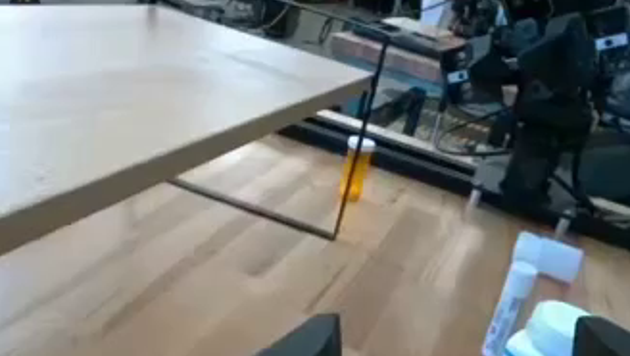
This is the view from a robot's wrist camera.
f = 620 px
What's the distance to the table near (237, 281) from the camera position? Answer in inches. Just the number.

17.9

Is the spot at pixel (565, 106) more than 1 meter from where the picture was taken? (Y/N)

N

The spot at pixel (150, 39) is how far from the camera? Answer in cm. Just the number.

42.2

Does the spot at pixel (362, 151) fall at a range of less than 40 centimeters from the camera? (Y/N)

N

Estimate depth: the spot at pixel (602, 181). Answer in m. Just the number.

0.699

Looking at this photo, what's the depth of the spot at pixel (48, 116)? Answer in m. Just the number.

0.253

